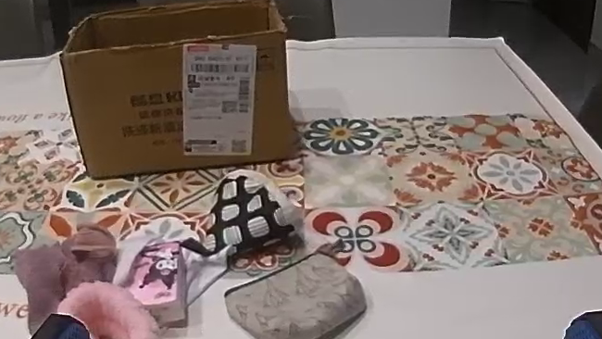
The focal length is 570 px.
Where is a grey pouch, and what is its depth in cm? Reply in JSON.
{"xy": [289, 307], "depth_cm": 41.8}
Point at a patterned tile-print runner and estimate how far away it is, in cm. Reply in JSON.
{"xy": [469, 191], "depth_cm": 57.4}
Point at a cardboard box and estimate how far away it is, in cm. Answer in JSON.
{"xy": [130, 82], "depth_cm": 54.6}
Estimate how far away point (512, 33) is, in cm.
317.6
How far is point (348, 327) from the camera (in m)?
0.42
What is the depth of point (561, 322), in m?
0.41
